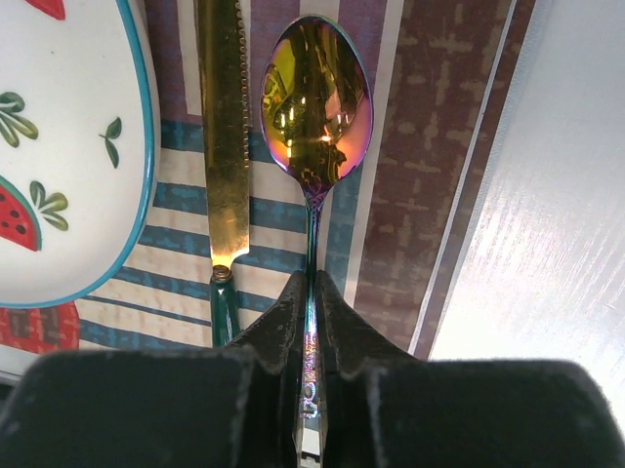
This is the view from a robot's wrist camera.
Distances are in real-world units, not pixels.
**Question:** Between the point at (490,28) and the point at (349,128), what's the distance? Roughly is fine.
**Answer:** Approximately 5 centimeters.

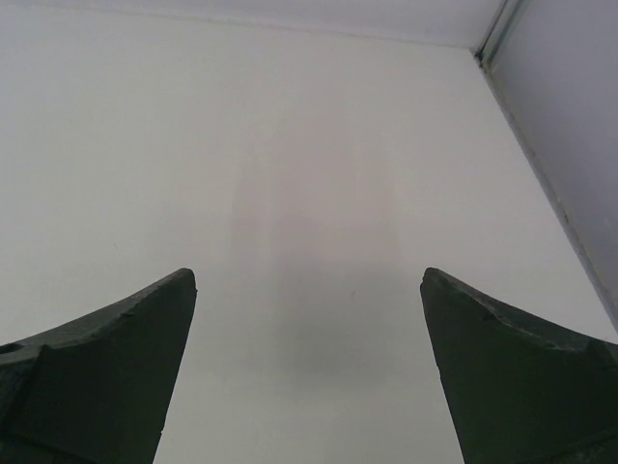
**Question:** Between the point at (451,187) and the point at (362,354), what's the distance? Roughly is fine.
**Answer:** Approximately 22 centimeters.

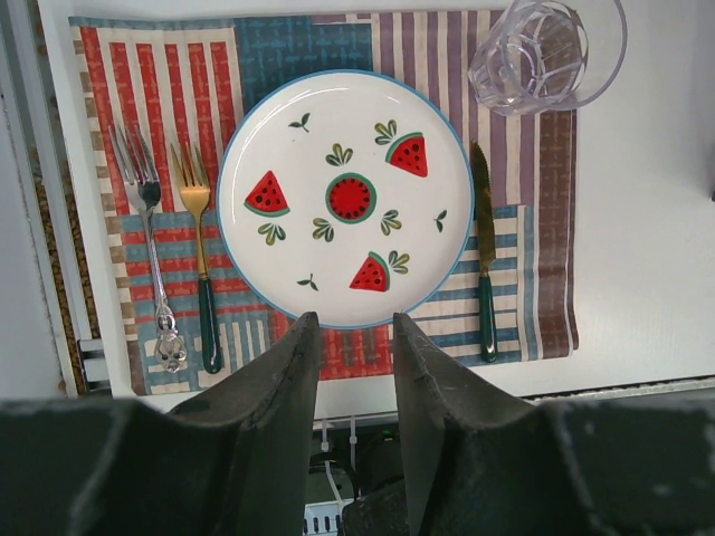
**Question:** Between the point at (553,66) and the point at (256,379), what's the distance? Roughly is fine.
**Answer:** Approximately 36 centimeters.

